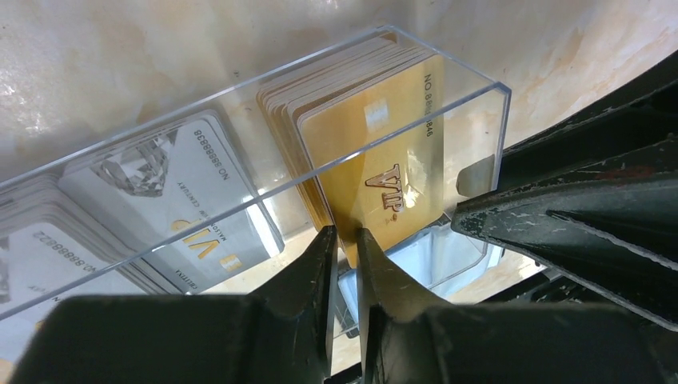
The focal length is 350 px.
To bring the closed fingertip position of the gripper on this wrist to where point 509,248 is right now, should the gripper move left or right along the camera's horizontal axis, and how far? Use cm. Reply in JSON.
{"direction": "right", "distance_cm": 6.2}

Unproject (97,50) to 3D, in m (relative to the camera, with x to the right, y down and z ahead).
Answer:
(-0.075, -0.043, 0.103)

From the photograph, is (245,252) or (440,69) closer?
(440,69)

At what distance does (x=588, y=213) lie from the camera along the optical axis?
4.14 inches

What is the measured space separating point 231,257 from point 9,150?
0.296ft

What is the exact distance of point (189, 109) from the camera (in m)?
0.126

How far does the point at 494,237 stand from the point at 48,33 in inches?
6.18

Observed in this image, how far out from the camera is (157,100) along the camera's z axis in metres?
0.119

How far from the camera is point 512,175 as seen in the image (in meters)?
0.136

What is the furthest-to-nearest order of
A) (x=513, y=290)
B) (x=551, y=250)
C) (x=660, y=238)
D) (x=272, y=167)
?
(x=513, y=290)
(x=272, y=167)
(x=551, y=250)
(x=660, y=238)

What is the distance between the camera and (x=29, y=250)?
0.101 m

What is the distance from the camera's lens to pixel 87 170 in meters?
0.115

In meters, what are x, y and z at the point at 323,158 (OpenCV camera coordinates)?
(-0.007, -0.011, 0.118)

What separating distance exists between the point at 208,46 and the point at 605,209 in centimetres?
13.5

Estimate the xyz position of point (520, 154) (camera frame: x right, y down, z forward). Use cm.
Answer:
(6.6, -1.4, 12.9)

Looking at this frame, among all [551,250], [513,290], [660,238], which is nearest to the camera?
[660,238]

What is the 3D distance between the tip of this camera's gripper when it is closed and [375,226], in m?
0.015

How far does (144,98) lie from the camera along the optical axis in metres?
0.117

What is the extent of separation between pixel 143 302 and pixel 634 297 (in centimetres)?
14.0

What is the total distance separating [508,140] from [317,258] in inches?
6.42

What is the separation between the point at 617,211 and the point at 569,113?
0.489 ft

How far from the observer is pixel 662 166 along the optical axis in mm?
85

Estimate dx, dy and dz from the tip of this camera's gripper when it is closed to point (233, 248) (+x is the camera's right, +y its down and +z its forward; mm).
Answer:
(-53, 8, 16)

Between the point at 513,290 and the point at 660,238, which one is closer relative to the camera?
the point at 660,238

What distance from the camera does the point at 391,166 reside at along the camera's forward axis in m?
0.134

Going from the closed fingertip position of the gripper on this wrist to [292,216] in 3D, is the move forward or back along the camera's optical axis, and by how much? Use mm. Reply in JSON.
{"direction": "forward", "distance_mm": 31}

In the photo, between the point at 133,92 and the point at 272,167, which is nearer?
the point at 133,92
